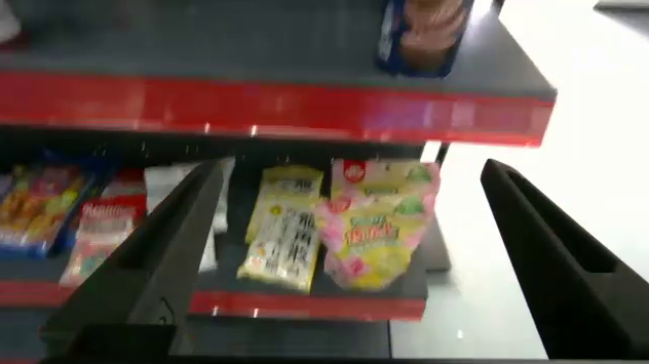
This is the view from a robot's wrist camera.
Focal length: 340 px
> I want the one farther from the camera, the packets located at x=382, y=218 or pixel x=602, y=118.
The more distant is pixel x=602, y=118.
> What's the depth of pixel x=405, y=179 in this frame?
Looks like 52 centimeters.
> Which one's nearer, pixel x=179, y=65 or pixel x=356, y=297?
Pixel x=179, y=65 is closer.
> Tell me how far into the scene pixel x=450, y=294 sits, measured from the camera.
Looks like 119 centimeters.
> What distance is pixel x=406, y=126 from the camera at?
27 centimeters from the camera.
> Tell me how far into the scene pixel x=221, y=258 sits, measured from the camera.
62 centimeters, roughly.
